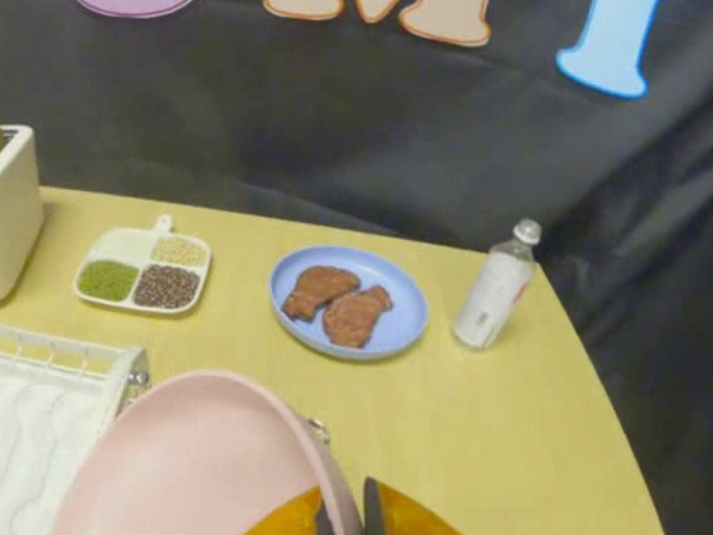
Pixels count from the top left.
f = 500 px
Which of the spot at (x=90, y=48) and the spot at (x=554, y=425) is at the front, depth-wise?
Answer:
the spot at (x=554, y=425)
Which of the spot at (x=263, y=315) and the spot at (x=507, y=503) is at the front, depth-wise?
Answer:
the spot at (x=507, y=503)
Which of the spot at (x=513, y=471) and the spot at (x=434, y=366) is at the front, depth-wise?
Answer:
the spot at (x=513, y=471)
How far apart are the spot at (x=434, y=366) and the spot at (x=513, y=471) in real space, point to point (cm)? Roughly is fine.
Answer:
~18 cm
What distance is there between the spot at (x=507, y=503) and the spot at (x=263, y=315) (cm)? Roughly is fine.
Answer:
~38 cm
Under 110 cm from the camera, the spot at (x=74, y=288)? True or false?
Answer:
true
